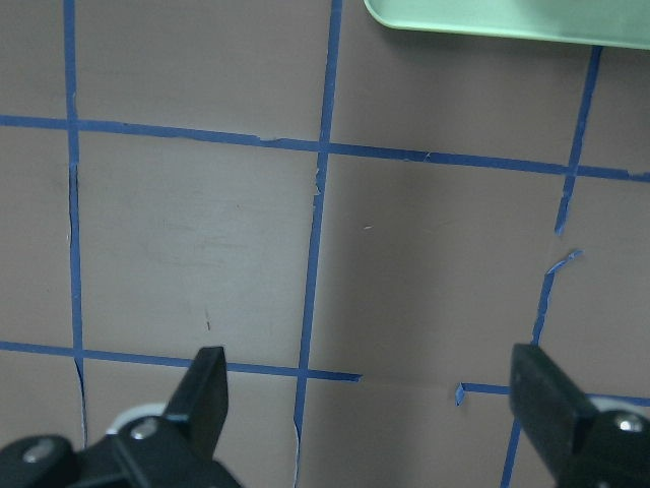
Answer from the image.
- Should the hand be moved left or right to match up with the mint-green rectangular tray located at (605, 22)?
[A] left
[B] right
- [B] right
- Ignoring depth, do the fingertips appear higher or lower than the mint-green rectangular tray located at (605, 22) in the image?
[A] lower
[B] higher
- [A] lower
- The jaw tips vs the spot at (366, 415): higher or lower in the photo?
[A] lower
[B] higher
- [B] higher
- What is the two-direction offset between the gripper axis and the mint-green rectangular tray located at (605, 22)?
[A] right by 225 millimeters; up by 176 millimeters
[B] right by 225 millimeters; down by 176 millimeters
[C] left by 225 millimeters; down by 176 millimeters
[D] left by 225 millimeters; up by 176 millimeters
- [A] right by 225 millimeters; up by 176 millimeters
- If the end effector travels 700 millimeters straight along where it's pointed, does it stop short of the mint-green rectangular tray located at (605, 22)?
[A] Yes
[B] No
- [B] No
